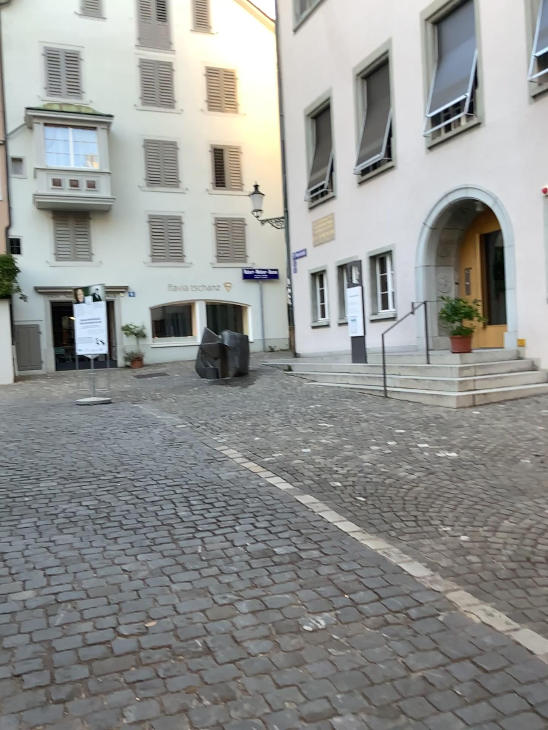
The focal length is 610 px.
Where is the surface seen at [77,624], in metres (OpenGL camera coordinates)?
(-0.91, -1.24, -2.82)

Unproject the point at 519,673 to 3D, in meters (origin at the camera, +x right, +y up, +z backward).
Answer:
(1.00, -1.28, -2.45)

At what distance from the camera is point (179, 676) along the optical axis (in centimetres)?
241

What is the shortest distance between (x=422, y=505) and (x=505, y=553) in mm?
900

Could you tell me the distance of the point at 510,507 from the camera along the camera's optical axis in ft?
14.2

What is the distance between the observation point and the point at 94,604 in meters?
3.01

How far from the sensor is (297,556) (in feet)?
11.9

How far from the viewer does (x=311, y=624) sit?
2.82 meters

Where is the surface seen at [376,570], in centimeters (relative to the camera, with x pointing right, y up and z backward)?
(59, -121, -343)

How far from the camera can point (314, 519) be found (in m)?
4.32

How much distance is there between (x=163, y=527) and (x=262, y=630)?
1.50 m

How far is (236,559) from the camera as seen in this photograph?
3.56m

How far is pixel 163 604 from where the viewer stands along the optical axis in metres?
3.00

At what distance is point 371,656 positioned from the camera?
101 inches
